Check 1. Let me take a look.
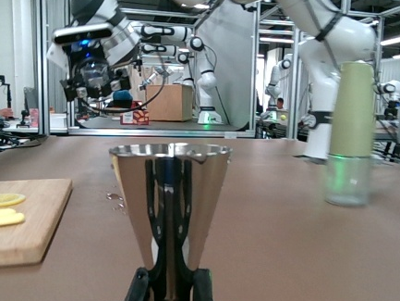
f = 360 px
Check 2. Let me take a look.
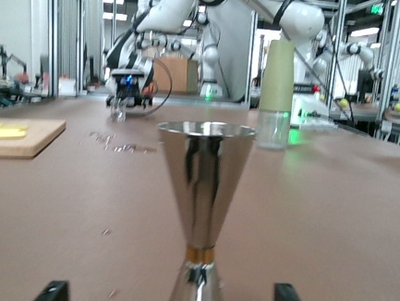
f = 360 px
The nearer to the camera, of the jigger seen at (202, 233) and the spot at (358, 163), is the jigger seen at (202, 233).
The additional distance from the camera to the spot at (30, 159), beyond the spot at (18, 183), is 11.4 cm.
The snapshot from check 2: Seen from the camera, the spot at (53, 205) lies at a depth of 36.9 cm.
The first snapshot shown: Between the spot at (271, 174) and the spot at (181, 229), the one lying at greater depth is the spot at (271, 174).
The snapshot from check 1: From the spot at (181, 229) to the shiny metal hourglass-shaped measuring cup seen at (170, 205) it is 1.0 cm.
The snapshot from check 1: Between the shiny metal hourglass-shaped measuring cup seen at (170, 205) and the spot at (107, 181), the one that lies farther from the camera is the spot at (107, 181).
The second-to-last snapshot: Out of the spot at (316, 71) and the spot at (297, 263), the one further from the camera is the spot at (316, 71).
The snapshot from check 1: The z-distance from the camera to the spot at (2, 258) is 33.7 cm.
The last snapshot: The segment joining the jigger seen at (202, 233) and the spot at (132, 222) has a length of 18.4 cm.
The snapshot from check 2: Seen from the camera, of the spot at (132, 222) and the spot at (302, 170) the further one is the spot at (302, 170).
